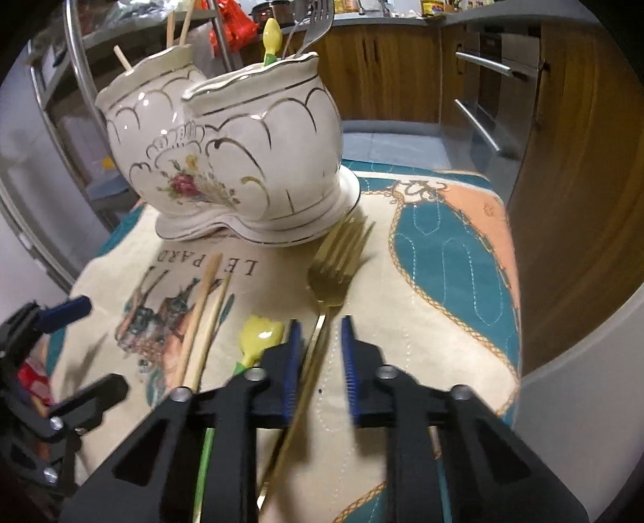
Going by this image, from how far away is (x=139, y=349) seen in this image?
0.134 metres

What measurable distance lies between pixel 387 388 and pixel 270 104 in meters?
0.122

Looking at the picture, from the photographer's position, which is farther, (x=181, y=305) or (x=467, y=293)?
(x=181, y=305)

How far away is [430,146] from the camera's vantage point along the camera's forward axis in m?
1.237

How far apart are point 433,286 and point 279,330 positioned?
9.2 centimetres

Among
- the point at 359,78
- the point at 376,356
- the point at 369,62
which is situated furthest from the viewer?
the point at 359,78

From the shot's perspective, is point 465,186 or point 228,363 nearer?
point 228,363

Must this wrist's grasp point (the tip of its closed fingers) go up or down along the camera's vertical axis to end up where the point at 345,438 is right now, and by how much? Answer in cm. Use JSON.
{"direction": "down", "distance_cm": 4.2}

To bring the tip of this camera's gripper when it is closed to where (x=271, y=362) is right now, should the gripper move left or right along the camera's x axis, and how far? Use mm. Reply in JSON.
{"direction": "left", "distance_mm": 21}

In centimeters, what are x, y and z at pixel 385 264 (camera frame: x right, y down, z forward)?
(3.9, -0.1, 15.1)

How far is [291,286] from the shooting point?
15.2cm

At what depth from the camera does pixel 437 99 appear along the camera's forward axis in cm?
111.1

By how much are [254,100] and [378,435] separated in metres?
0.160

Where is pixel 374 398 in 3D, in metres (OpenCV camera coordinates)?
(0.017, 0.042, 0.070)

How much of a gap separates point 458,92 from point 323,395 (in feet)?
3.982

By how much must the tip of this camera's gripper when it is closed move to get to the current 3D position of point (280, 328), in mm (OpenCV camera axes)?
(-25, -2, 4)

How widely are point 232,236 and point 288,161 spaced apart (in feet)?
0.331

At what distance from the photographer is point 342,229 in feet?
0.493

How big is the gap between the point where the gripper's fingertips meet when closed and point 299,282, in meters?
0.039

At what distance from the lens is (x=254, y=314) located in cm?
14.4

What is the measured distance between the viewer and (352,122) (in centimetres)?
138.9

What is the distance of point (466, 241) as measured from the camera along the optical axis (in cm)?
15.0

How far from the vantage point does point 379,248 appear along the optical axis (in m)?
0.160

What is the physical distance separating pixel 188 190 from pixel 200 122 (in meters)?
0.058

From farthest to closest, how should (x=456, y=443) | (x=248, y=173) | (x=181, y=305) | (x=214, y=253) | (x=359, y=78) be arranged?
1. (x=359, y=78)
2. (x=214, y=253)
3. (x=181, y=305)
4. (x=248, y=173)
5. (x=456, y=443)

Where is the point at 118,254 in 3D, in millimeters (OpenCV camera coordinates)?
(-233, -13, 212)
